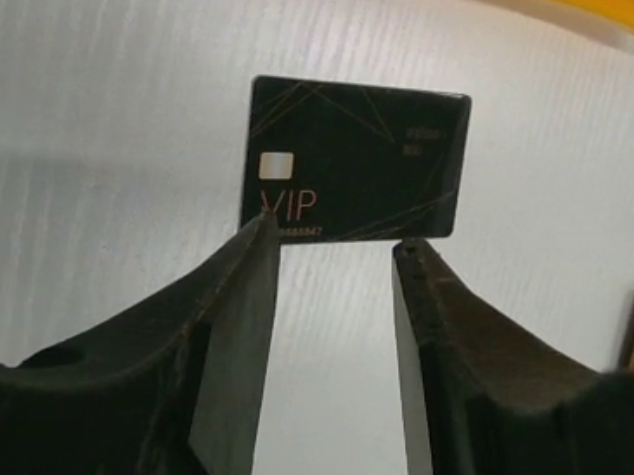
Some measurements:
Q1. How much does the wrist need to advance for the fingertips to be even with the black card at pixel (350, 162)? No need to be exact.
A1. Approx. 7 cm.

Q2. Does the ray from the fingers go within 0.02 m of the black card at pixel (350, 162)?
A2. nope

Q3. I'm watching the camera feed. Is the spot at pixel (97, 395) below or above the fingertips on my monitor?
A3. Below.

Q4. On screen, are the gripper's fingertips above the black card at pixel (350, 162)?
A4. Nope.

